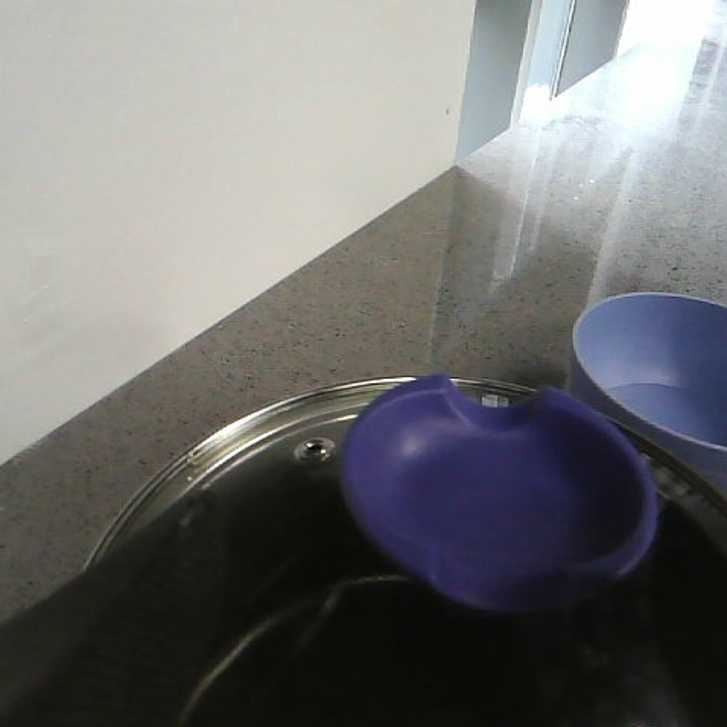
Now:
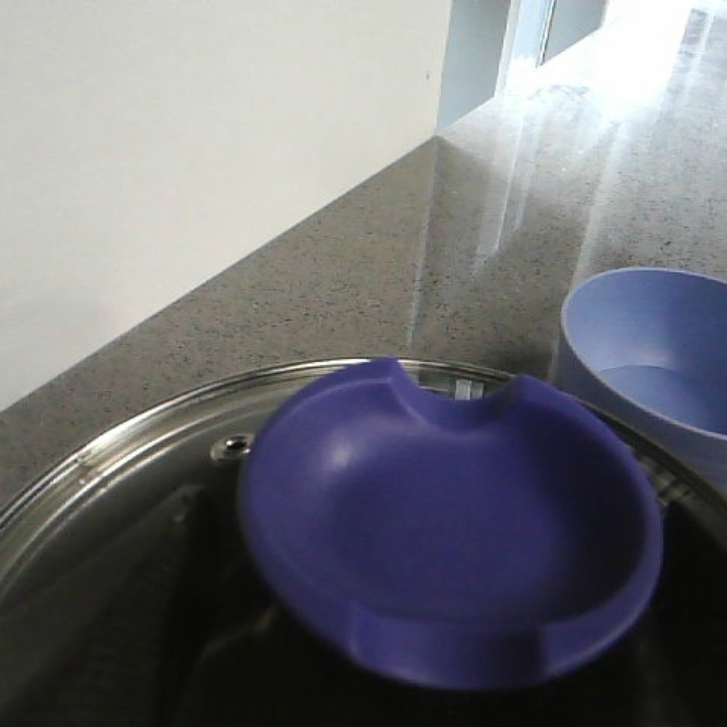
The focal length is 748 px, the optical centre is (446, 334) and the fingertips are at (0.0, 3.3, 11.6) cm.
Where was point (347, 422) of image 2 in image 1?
[412, 424]
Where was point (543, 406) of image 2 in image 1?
[563, 411]
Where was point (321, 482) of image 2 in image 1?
[397, 468]
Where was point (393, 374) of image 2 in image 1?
[445, 387]
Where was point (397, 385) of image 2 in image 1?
[449, 395]
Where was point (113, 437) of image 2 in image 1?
[212, 442]
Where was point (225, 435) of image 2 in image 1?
[304, 439]
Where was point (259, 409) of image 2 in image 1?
[329, 419]
